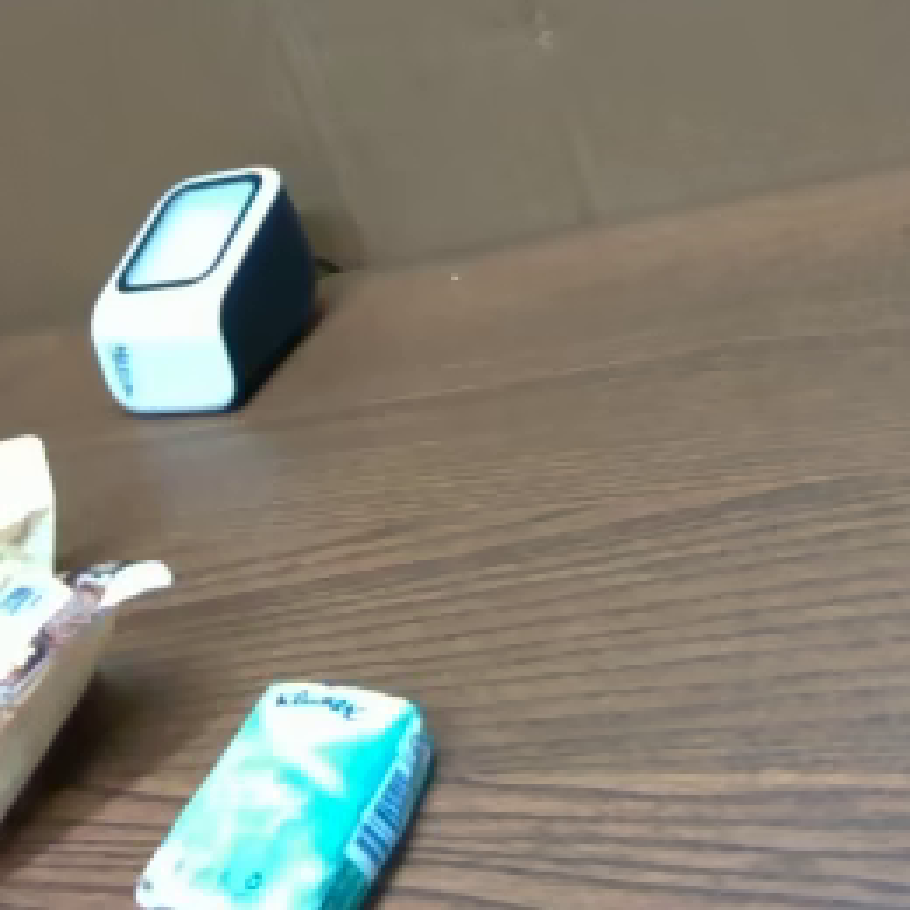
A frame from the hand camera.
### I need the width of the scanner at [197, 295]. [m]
roughly 0.140 metres

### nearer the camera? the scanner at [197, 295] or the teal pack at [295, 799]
the teal pack

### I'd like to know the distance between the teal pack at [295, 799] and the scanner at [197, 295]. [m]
roughly 0.320 metres

